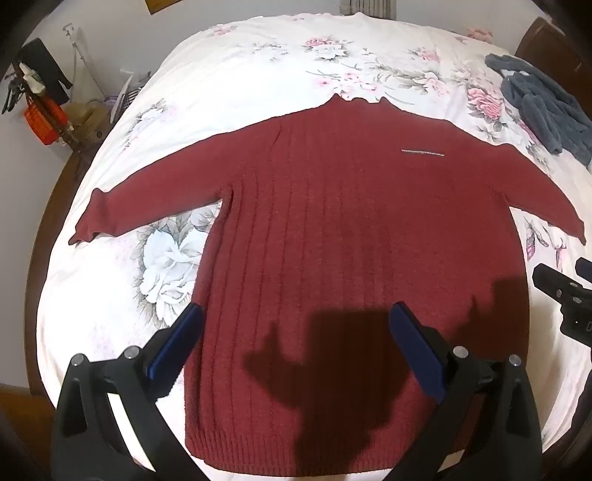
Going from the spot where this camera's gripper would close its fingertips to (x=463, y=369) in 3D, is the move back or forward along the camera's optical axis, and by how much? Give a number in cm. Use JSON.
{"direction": "back", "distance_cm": 7.5}

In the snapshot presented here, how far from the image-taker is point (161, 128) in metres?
0.44

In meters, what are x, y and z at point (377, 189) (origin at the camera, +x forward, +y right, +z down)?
(0.309, 0.114, -0.078)

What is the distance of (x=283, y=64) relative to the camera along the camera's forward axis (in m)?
0.50

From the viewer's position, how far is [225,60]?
0.55 m

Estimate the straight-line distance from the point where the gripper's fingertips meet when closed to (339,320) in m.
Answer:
0.12

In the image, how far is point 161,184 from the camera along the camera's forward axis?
344mm

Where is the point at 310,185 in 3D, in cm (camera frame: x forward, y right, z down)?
(32.1, 1.7, -8.4)

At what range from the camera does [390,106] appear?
385 millimetres

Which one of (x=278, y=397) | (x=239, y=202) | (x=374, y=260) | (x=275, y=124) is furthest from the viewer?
(x=275, y=124)

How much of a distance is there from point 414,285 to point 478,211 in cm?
18.1

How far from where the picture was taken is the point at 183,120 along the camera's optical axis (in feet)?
1.44

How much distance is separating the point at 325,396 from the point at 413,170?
343 millimetres

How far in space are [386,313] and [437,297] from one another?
0.231 feet

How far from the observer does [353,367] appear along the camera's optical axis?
0.699 feet

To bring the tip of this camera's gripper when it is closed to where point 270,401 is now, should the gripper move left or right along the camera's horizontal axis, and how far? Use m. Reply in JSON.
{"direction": "left", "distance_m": 0.030}

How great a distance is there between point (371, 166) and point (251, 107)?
30.4 centimetres

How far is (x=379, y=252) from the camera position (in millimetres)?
265

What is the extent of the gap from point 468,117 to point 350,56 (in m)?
0.39

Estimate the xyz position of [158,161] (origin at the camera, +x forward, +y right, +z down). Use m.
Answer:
(0.374, -0.280, -0.165)

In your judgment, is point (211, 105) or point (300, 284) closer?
point (300, 284)

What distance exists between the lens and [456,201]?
0.29 m

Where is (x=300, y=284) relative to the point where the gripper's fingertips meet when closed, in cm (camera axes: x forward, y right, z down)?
(12.6, 0.3, 1.2)

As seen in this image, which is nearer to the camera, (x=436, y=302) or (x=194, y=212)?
(x=436, y=302)

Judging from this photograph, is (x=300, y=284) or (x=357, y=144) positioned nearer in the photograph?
(x=300, y=284)

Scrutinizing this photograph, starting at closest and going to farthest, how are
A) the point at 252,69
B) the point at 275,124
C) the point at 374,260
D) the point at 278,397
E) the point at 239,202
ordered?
the point at 278,397 → the point at 374,260 → the point at 239,202 → the point at 275,124 → the point at 252,69

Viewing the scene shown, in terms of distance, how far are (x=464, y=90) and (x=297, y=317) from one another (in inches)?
28.44
